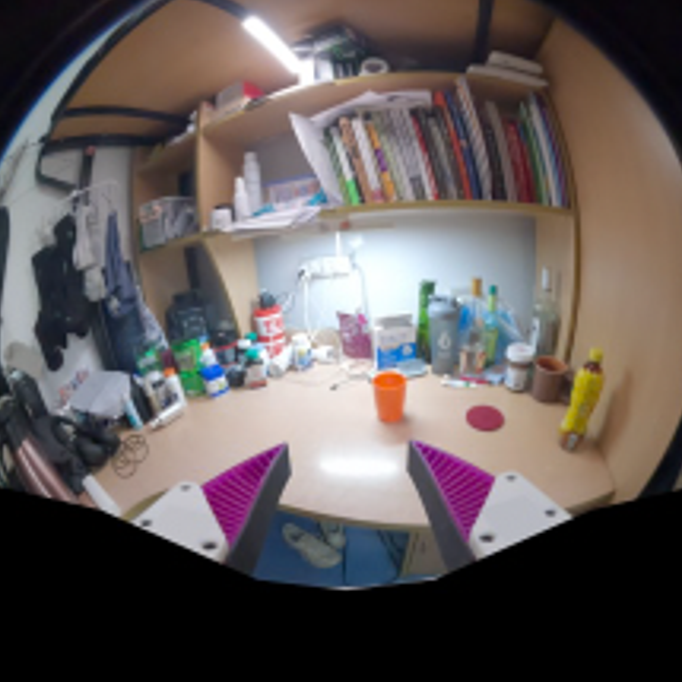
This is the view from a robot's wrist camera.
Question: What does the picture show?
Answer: A gripper with two purple-lined fingers faces a cluttered wooden desk with a cup, bottles and a shelf of books.

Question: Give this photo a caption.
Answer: A gripper reaches toward a busy desk beneath a bookshelf.

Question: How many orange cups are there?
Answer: Just one.

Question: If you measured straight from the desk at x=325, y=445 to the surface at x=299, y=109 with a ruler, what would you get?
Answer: 0.84 metres.

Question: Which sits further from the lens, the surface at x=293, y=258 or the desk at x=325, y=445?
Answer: The surface at x=293, y=258.

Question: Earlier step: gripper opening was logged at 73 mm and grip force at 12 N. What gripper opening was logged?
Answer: The logged gripper opening was 73 mm.

